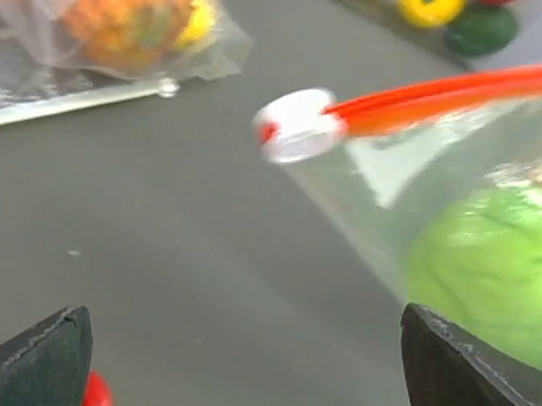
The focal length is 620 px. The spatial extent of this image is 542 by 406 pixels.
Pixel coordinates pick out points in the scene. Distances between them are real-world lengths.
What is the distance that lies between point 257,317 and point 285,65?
0.918 ft

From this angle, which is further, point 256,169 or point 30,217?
point 256,169

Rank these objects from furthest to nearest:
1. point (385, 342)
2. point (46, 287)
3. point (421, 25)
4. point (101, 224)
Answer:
point (421, 25)
point (385, 342)
point (101, 224)
point (46, 287)

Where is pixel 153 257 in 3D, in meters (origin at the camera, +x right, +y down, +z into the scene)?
(-0.087, 0.040, 0.450)

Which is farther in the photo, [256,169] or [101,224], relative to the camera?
[256,169]

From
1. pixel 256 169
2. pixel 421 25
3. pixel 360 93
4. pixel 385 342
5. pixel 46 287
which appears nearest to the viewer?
pixel 46 287

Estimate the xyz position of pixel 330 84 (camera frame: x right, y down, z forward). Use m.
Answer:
(0.059, -0.120, 0.635)

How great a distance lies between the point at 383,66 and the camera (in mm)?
686

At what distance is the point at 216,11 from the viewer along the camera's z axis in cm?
50.9

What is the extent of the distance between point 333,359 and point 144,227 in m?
0.175

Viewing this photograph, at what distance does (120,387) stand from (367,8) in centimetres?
52.9

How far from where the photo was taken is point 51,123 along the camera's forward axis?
1.571 feet

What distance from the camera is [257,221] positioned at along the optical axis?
1.661 feet

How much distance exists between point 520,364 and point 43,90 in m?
0.435

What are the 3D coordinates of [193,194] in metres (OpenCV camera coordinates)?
(-0.063, -0.007, 0.495)

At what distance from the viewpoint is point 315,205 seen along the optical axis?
54.0 centimetres

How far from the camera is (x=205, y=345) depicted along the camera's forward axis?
0.429m

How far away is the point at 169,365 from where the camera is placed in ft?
1.345

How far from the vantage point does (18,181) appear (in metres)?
0.440

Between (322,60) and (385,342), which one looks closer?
(385,342)

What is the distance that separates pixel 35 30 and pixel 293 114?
1.074 ft

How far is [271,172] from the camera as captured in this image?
0.541 metres

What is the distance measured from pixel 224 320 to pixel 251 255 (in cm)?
6.2
